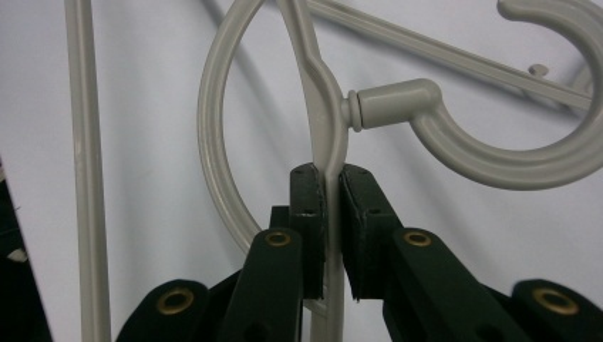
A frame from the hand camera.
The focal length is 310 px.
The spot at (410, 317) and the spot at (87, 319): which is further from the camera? That would be the spot at (87, 319).
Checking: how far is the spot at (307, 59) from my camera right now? I'd estimate 9.7cm.
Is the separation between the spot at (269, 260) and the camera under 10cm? yes
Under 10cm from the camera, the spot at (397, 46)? no
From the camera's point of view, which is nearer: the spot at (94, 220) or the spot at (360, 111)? Should be the spot at (360, 111).
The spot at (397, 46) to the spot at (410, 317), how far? My estimate is 18.7cm.
